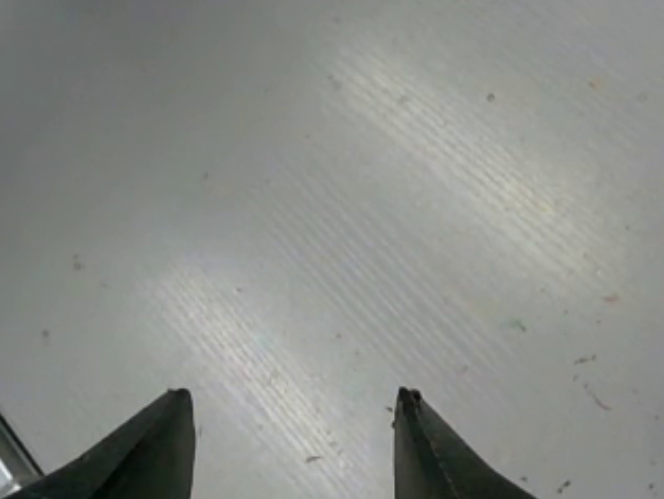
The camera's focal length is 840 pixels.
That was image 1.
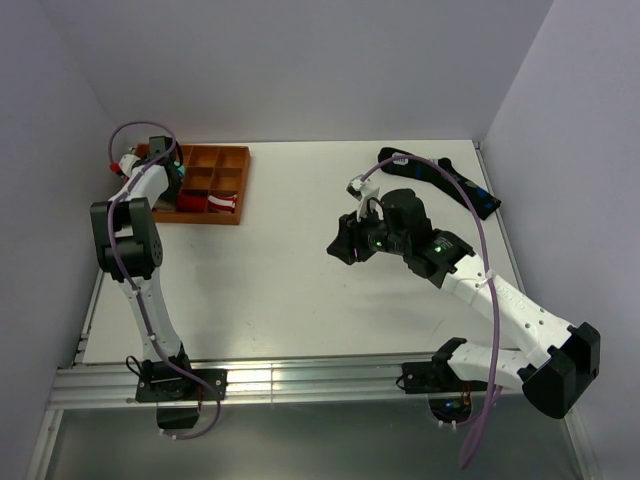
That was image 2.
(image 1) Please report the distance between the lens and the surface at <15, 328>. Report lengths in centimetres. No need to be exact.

44

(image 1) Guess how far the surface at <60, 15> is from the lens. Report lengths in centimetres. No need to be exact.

47

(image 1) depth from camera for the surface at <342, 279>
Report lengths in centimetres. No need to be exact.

38

